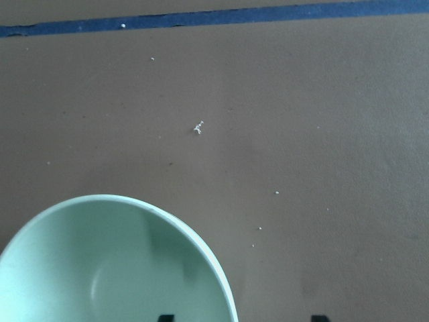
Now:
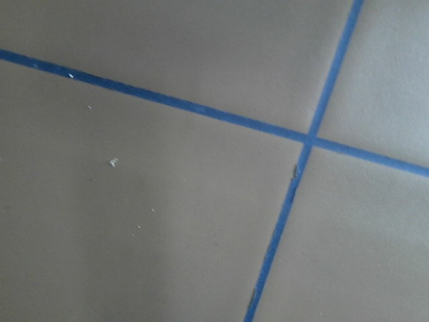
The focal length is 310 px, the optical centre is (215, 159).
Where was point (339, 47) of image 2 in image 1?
out of view
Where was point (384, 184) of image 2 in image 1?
out of view
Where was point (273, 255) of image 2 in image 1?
out of view
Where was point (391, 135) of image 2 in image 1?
out of view
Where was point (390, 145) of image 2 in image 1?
out of view
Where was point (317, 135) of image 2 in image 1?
out of view
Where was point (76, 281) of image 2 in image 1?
out of view
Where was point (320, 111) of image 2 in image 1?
out of view
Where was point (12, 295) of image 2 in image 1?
out of view
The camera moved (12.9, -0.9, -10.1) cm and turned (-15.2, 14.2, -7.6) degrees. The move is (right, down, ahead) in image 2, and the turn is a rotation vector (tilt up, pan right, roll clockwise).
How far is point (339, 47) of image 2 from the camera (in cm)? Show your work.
Match in image 1: out of view, so can't triangulate
Depth ≈ 29.4 cm
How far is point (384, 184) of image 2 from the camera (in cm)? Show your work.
Match in image 1: out of view, so can't triangulate
Depth ≈ 31.9 cm
